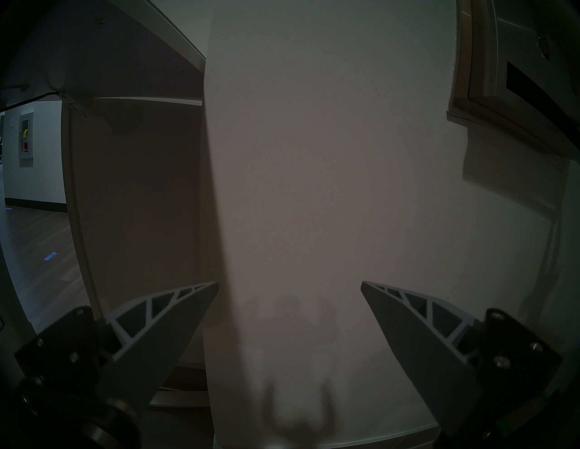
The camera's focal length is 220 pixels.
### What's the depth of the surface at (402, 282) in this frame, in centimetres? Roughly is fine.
29 cm.

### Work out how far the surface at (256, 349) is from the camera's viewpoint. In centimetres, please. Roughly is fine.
29 cm.

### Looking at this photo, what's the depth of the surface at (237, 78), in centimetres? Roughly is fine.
21 cm.

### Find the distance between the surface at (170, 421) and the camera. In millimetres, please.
357 mm.

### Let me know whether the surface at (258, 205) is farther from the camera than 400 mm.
No.

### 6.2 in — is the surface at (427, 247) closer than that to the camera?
No.

